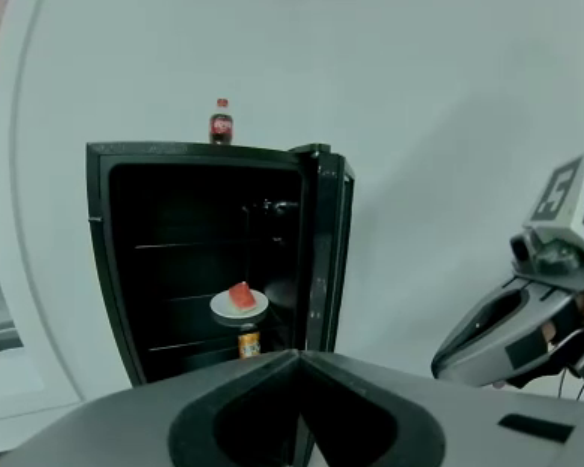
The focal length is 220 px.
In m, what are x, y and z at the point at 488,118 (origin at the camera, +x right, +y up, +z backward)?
(0.519, 0.311, -0.455)

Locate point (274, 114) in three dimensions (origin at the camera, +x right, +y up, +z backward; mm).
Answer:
(-63, 438, -780)

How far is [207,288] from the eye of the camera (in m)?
0.591

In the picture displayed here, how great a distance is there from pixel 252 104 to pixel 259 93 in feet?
0.170

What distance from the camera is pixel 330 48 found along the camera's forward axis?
2.462 ft

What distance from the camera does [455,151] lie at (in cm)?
53.1

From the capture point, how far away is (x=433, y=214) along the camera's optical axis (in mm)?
593

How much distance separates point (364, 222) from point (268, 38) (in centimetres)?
77.5

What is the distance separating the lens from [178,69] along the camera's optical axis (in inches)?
22.85

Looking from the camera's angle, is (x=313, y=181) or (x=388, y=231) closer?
(x=313, y=181)

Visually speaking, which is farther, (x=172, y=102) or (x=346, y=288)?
(x=346, y=288)

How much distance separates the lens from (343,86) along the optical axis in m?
0.745

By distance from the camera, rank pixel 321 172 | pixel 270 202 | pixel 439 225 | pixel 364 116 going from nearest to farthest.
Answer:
1. pixel 321 172
2. pixel 270 202
3. pixel 439 225
4. pixel 364 116

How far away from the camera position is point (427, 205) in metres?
0.602

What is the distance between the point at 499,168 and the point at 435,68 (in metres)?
0.346

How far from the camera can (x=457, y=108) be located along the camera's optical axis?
1.658 feet

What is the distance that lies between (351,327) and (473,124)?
782mm

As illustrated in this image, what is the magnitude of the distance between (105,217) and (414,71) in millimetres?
849

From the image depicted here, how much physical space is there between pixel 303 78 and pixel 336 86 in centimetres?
14.3

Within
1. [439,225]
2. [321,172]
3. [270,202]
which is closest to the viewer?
[321,172]

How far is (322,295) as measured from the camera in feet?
1.344

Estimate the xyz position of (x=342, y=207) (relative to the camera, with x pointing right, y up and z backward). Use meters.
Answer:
(0.085, 0.045, -0.378)

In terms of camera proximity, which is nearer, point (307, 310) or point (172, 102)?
point (307, 310)
